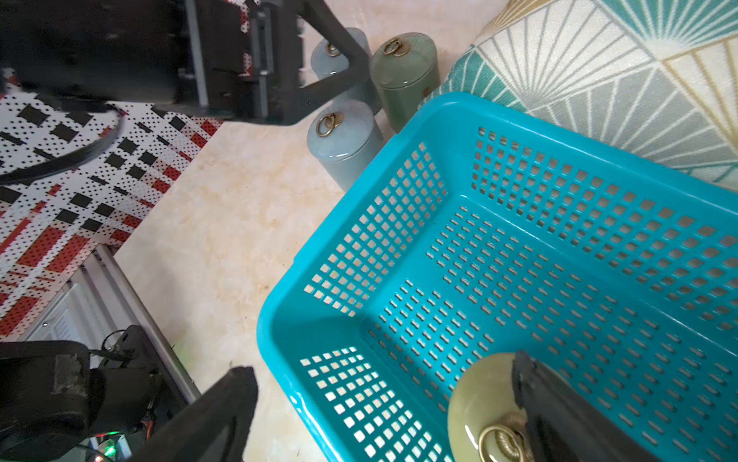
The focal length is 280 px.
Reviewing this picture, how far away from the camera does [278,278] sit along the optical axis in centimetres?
36.8

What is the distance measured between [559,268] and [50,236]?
0.72 meters

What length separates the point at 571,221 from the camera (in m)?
0.24

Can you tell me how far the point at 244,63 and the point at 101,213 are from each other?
1.811 feet

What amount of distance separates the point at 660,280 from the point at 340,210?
259 mm

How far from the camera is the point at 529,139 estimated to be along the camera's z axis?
0.706 feet

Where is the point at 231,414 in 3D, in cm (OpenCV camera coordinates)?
(-4.1, 5.1, 8.6)

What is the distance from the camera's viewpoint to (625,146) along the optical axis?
191 millimetres

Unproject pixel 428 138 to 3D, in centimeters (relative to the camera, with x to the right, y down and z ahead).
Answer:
(5.8, -8.3, 26.6)

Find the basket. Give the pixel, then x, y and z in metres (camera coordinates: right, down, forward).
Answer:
[383, 240], at (0.015, 0.008, 0.281)

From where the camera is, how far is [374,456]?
181 mm

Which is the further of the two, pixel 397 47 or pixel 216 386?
pixel 397 47

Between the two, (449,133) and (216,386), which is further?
(449,133)

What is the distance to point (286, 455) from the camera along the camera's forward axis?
288 mm

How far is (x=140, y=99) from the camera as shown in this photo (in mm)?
141

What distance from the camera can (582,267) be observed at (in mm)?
252

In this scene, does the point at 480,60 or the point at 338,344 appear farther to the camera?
the point at 338,344

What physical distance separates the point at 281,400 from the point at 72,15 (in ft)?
1.04
